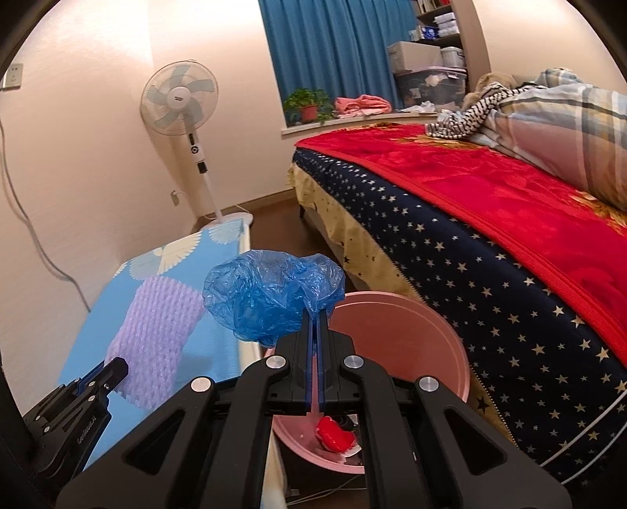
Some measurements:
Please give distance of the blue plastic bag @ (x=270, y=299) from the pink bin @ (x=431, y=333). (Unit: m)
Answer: Approximately 0.260 meters.
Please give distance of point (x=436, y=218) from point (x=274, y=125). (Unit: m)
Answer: Approximately 1.477 meters.
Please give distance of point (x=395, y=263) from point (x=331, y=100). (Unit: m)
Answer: Approximately 2.073 meters.
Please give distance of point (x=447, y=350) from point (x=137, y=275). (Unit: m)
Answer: Approximately 0.715 meters.
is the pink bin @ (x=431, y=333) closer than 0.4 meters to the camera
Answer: yep
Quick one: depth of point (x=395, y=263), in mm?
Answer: Roughly 362 millimeters from the viewpoint.
